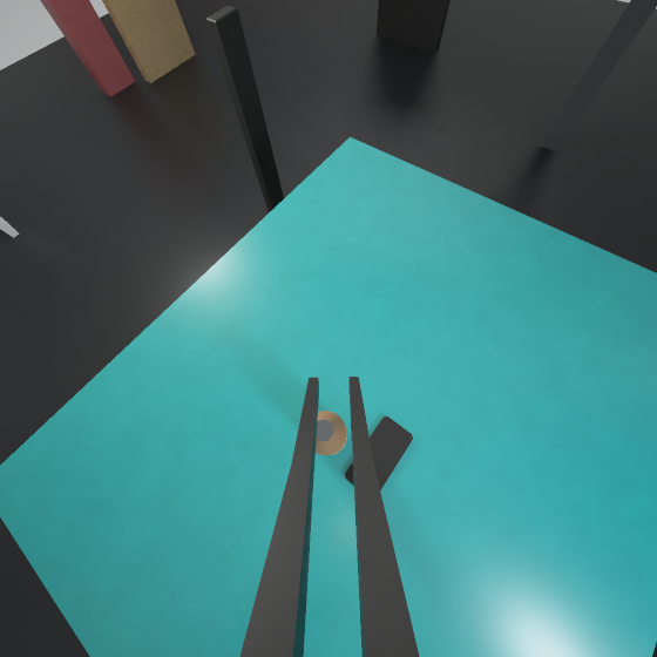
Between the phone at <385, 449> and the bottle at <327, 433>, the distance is 207 millimeters.
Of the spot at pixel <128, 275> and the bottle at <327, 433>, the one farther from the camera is the spot at pixel <128, 275>.
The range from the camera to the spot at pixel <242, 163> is 2030 millimeters.
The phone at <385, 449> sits 572 millimeters from the camera.
